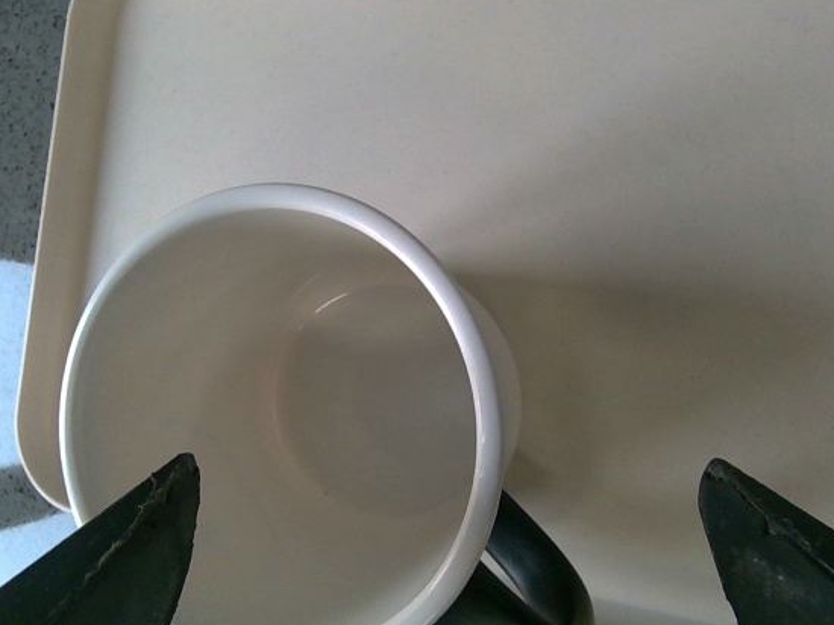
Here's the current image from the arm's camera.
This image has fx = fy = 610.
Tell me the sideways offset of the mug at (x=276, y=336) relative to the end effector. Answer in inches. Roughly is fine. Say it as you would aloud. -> Left by two inches.
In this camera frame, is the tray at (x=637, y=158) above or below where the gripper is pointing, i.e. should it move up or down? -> Up.
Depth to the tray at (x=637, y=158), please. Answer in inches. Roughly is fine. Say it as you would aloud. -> Seven inches.
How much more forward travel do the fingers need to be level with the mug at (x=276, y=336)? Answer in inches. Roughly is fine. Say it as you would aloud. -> Four inches.
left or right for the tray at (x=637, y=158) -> Right.
